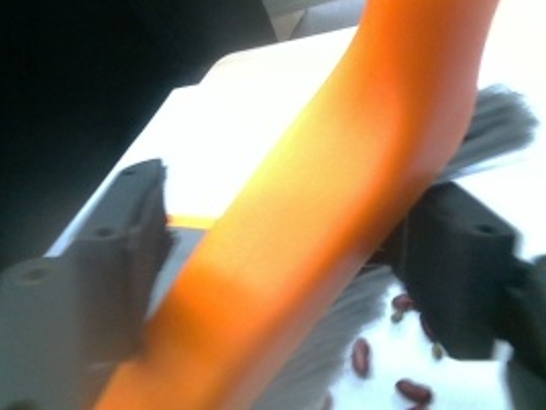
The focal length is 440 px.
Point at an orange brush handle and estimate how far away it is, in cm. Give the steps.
Location: (367, 145)
Endpoints: (279, 142), (402, 214)
Size in the image = sqrt((402 - 279)^2 + (214 - 142)^2) = 143 px
Physical size: about 2.7 cm
Depth = focal length * physical size / size in the image = 440 * 2.7 / 143 = 8.3 cm
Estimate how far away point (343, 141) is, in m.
0.081
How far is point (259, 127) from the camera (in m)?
0.410
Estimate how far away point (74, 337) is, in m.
0.057
